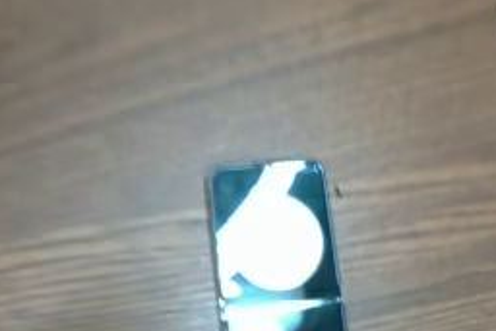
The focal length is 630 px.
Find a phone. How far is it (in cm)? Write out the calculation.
Pixel: (276, 262)
Edges: (221, 315), (342, 297)
Size in pixels = √((342 - 221)² + (315 - 297)²) = 122 px
Physical size ≈ 7.1 cm
Depth = focal length × physical size / size in pixels = 630 × 7.1 / 122 = 36.7 cm
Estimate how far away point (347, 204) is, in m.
0.390
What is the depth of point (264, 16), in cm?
41.2
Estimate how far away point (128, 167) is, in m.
0.368
